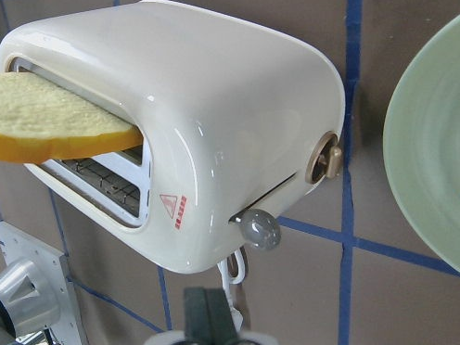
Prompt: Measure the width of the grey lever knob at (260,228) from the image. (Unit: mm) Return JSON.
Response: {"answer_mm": 25}

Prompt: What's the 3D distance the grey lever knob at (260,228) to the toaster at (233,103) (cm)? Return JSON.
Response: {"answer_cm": 6.8}

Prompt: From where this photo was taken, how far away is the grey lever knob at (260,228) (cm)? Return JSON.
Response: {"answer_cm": 22.8}

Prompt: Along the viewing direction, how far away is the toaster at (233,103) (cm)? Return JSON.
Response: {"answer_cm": 23.1}

